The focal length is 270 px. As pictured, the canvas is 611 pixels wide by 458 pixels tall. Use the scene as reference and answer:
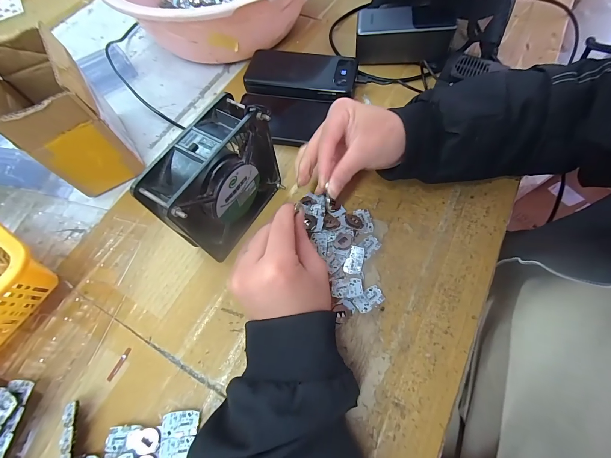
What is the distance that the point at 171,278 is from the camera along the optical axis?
28.9 centimetres

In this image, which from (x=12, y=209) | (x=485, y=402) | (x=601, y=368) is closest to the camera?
(x=601, y=368)

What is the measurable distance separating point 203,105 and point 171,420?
0.389 m

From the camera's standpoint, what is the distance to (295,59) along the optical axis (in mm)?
388

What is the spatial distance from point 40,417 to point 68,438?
4.3cm

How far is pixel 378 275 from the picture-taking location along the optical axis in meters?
0.278

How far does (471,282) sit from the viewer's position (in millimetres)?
272

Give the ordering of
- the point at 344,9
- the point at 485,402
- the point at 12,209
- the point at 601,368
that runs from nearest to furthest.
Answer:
the point at 601,368 < the point at 485,402 < the point at 12,209 < the point at 344,9

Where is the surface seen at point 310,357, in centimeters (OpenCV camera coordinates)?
(0.4, 9.4, 19.8)

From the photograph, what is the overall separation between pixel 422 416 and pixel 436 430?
0.044 ft

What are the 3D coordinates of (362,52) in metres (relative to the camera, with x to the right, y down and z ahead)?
(0.083, -0.257, 0.396)

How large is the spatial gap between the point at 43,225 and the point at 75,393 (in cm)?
20.3

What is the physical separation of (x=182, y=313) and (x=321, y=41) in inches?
18.16

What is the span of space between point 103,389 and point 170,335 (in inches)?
2.77

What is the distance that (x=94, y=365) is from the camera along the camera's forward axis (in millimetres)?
257

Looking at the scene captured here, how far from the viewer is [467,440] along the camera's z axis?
0.297 m

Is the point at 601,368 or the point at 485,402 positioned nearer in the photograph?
the point at 601,368

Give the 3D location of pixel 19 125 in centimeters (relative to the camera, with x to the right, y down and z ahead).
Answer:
(-24.4, -8.9, 23.1)

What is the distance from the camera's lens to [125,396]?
0.243 meters

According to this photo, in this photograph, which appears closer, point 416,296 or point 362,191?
point 416,296

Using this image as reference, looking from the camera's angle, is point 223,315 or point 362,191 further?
point 362,191

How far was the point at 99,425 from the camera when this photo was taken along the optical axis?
0.236 metres

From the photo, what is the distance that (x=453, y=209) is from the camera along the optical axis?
0.307 metres
